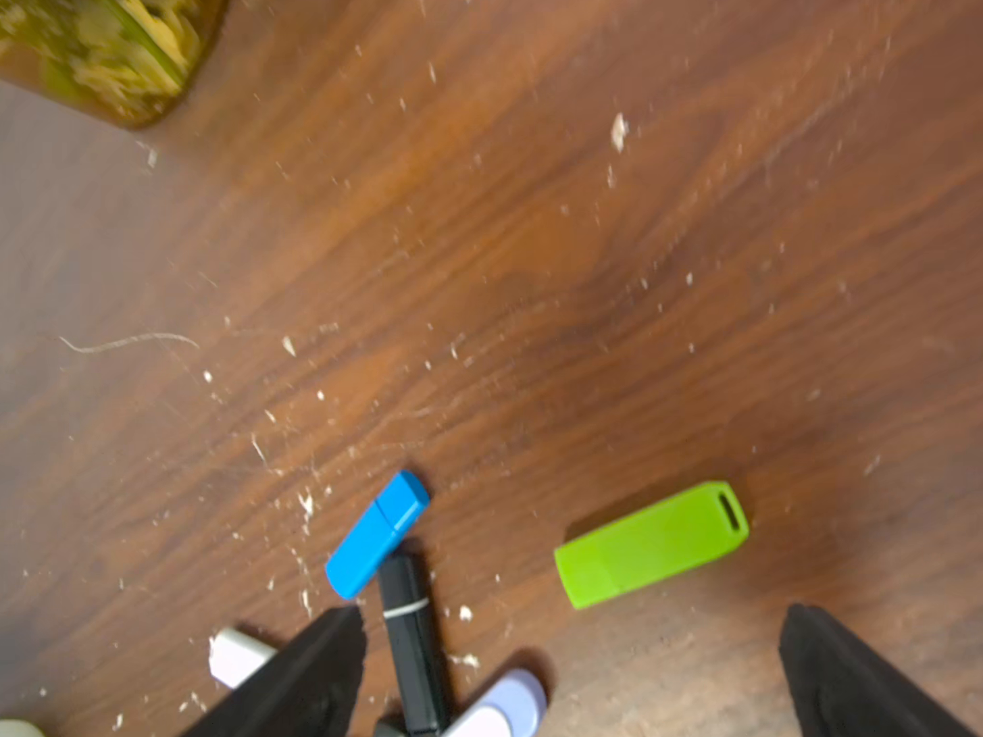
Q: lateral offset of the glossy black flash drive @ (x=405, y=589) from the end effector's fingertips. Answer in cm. left: 5.9 centimetres
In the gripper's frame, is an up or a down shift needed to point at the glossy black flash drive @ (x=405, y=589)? down
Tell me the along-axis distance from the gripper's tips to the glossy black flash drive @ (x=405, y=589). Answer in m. about 0.058 metres
